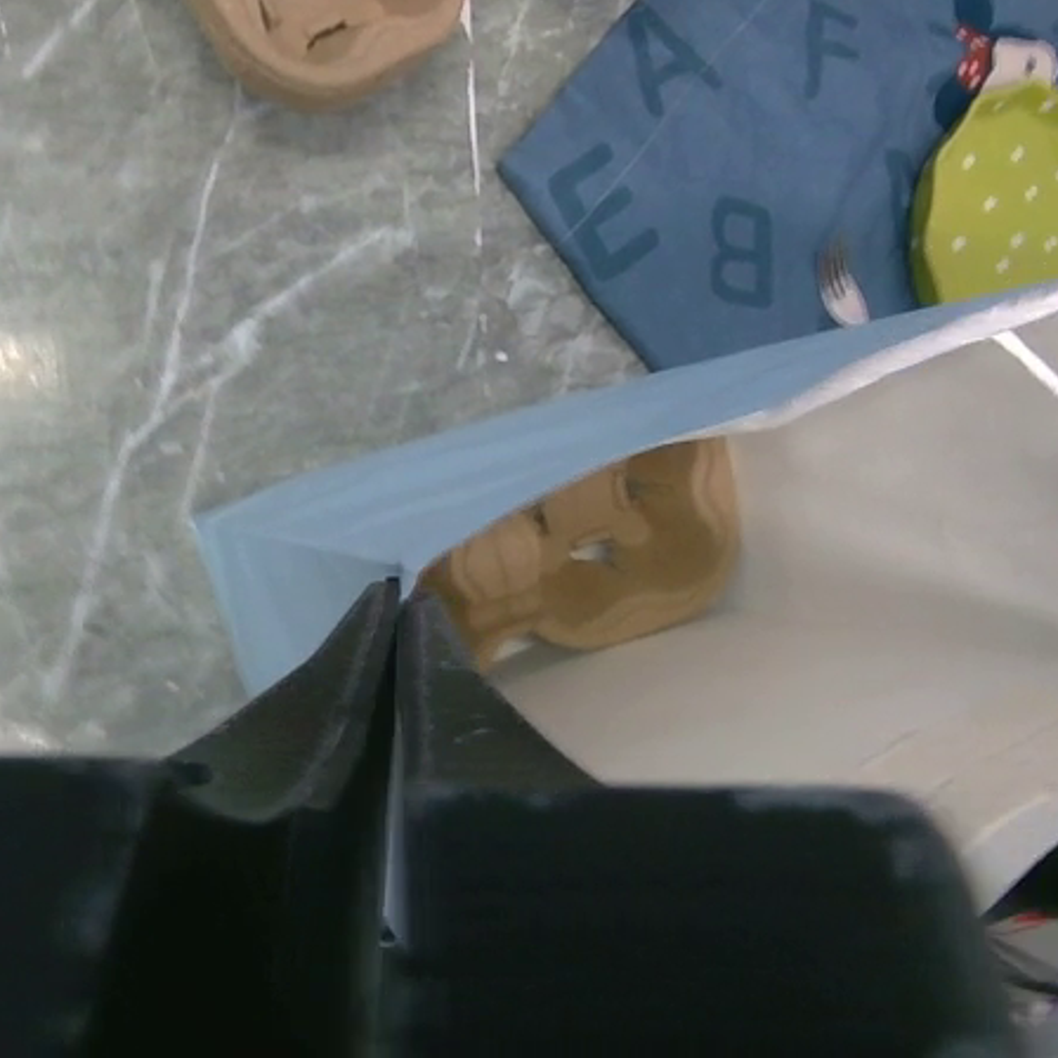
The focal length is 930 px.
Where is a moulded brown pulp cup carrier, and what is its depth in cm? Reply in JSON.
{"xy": [317, 12], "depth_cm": 38.2}
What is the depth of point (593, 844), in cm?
3.2
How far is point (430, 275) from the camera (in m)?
0.42
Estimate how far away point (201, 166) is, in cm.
38.6
